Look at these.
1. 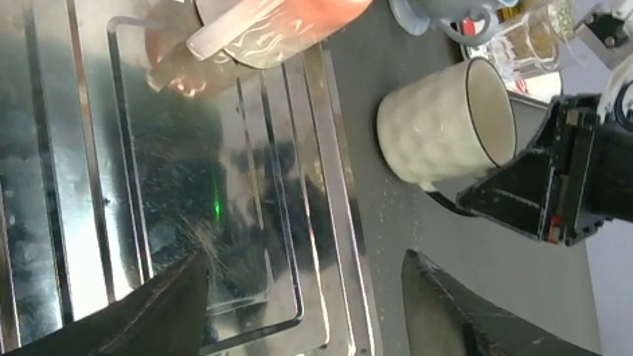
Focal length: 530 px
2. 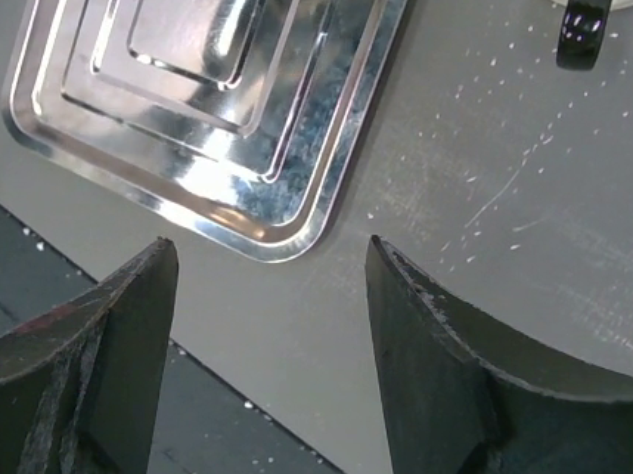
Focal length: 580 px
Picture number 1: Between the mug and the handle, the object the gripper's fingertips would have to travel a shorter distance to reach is the handle.
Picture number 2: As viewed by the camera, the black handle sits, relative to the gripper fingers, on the right.
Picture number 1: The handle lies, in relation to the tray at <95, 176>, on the right side of it in the image.
